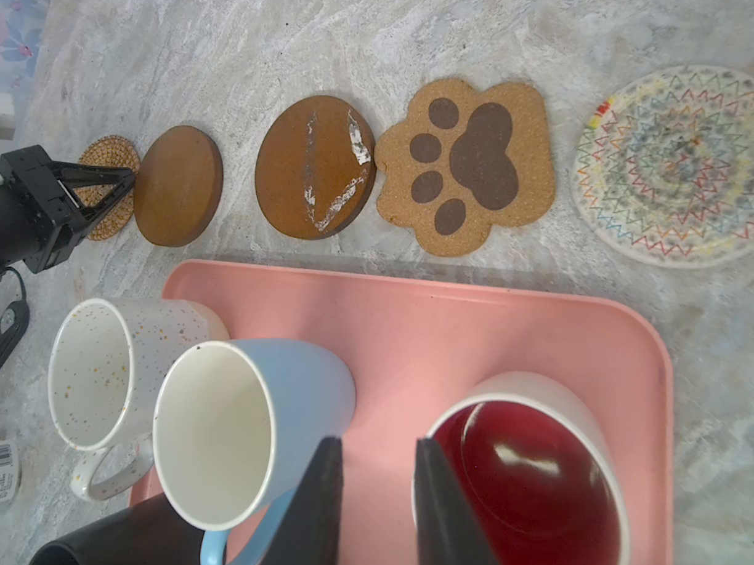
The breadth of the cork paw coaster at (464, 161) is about 12.1 centimetres.
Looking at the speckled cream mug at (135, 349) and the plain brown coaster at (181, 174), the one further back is the plain brown coaster.
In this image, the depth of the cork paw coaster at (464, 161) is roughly 28.7 centimetres.
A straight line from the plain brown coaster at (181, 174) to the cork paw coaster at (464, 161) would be 27.4 centimetres long.
